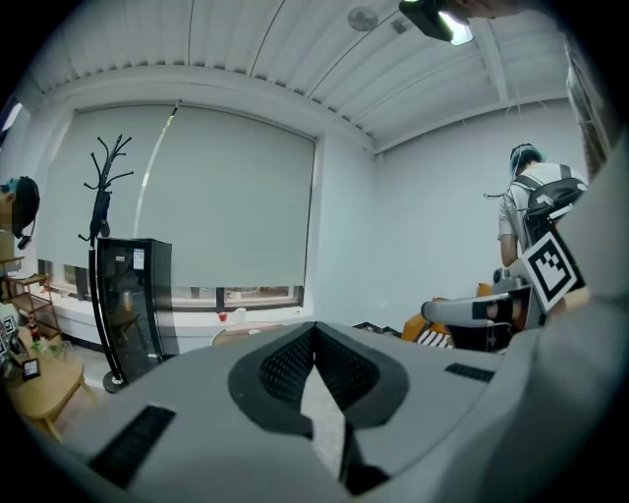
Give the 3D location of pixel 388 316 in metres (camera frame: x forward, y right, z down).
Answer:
(1.903, 1.043, 0.947)

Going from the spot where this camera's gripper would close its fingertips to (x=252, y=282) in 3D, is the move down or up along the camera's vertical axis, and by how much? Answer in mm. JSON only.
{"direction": "down", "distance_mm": 265}

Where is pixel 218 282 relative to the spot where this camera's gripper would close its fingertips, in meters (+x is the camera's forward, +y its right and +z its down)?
(1.132, -0.922, 0.245)

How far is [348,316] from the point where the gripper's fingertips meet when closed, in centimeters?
196.3

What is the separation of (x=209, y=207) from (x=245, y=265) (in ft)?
2.13

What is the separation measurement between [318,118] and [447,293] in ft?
8.45

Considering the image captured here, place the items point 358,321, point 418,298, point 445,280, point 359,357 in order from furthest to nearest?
1. point 358,321
2. point 418,298
3. point 445,280
4. point 359,357

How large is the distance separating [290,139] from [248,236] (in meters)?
1.31

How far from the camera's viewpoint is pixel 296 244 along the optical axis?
1.67 metres

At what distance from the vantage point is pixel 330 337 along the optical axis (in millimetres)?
88

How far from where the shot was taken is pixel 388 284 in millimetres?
1961

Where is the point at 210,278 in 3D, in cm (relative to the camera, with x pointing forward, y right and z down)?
(120.2, -97.3, 25.7)

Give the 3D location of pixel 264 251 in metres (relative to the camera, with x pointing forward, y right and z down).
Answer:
(1.480, -0.522, 0.012)

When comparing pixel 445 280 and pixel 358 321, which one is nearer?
pixel 445 280

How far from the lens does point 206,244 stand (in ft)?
3.89

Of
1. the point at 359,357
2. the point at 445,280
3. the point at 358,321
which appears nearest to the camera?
the point at 359,357

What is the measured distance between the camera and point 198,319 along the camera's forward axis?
41.87 inches

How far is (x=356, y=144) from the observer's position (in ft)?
6.26

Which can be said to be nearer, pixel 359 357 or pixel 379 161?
pixel 359 357

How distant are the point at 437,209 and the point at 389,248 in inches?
31.97

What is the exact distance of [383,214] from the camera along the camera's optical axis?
208.0 cm

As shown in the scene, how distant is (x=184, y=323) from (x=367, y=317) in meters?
2.22

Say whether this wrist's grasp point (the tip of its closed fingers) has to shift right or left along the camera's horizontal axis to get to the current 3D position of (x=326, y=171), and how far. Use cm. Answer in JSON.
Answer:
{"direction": "right", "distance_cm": 12.2}

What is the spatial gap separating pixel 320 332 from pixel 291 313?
1589 mm

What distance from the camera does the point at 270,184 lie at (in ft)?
4.88

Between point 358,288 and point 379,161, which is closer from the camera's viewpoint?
point 358,288

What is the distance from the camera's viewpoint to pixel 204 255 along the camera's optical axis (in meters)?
1.18
